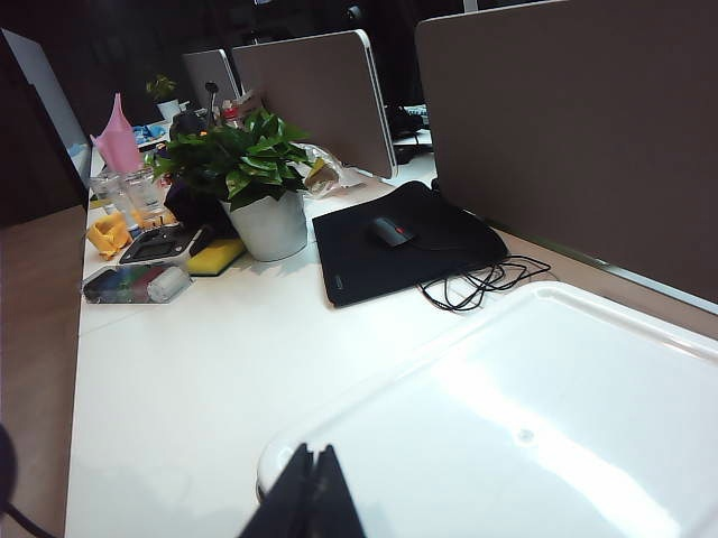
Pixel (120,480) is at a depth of 56 centimetres.
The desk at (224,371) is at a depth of 69 centimetres.
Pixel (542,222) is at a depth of 77 centimetres.
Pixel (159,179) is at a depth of 132 centimetres.
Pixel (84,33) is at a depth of 321 centimetres.
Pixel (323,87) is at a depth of 131 centimetres.
